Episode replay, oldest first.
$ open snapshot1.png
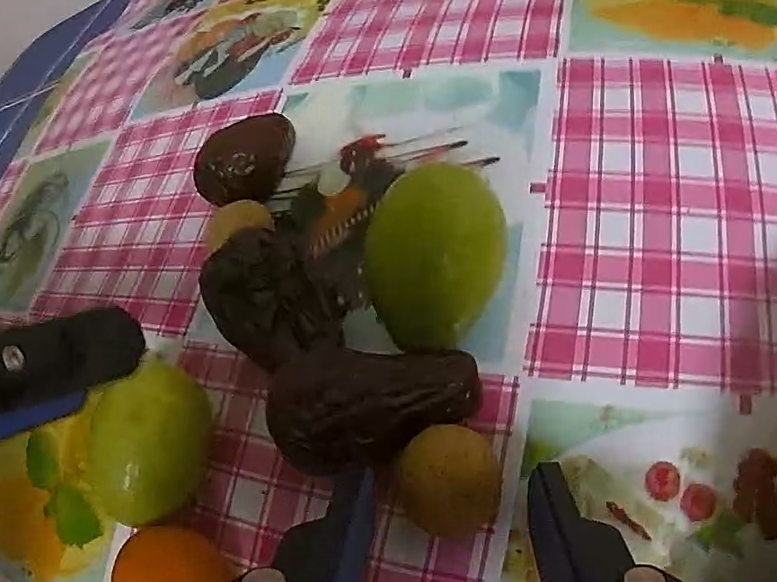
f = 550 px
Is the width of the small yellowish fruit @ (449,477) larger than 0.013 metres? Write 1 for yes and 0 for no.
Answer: 1
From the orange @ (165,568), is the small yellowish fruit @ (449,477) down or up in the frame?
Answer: up
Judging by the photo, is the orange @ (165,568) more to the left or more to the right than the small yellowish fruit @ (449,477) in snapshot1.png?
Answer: left
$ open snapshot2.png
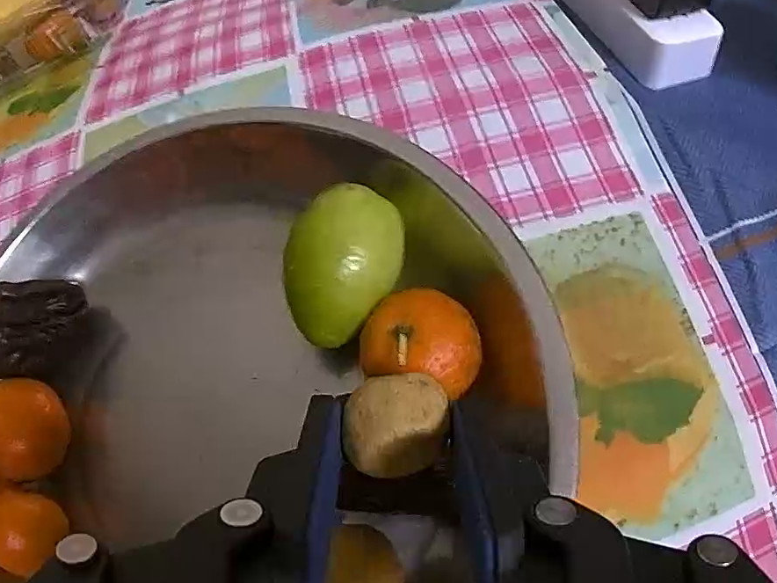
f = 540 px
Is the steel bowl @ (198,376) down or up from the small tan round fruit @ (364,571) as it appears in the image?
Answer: up
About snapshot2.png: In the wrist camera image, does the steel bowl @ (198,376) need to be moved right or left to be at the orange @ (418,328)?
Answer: right
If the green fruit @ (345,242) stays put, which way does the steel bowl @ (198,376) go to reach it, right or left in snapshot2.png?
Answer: right
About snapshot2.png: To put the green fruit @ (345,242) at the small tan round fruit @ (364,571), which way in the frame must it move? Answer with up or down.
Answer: down
